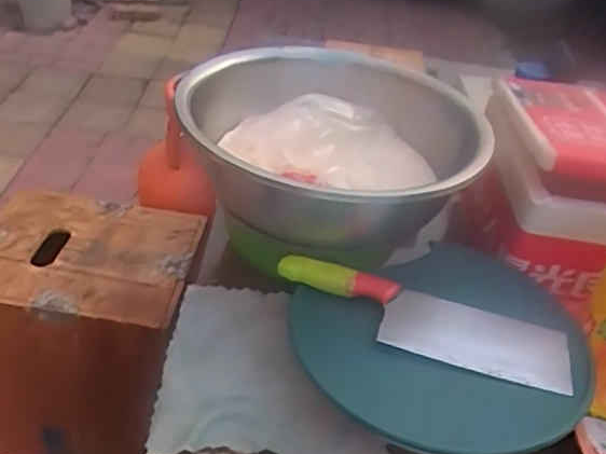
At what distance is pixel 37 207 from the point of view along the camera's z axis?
3.223 ft

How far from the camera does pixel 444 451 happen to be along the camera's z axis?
21.07 inches

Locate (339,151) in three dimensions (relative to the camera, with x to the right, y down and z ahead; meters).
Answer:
(0.043, -0.090, 0.758)

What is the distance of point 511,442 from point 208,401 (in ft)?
0.94

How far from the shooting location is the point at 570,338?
67.8cm

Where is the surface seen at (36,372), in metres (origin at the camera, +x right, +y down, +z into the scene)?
(-0.371, 0.202, 0.886)

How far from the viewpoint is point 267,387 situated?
0.66m

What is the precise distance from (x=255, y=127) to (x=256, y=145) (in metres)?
0.02

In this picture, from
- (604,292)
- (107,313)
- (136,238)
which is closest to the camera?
(604,292)

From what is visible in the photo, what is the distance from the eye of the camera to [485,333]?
2.155 ft

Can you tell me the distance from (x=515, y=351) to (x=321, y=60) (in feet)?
1.46

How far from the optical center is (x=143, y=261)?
35.87 inches

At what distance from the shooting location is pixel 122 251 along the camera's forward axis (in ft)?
3.03

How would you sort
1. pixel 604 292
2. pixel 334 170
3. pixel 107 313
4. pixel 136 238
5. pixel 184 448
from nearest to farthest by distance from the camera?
pixel 184 448
pixel 604 292
pixel 334 170
pixel 107 313
pixel 136 238

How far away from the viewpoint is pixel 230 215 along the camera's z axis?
740mm

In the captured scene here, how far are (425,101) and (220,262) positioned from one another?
0.36m

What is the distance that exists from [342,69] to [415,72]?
106 millimetres

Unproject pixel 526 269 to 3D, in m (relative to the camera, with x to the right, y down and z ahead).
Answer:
(0.273, 0.051, 0.781)

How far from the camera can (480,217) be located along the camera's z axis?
91.7 cm

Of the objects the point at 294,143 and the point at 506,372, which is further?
the point at 294,143

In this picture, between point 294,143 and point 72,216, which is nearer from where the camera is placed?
point 294,143

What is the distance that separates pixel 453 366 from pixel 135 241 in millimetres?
530
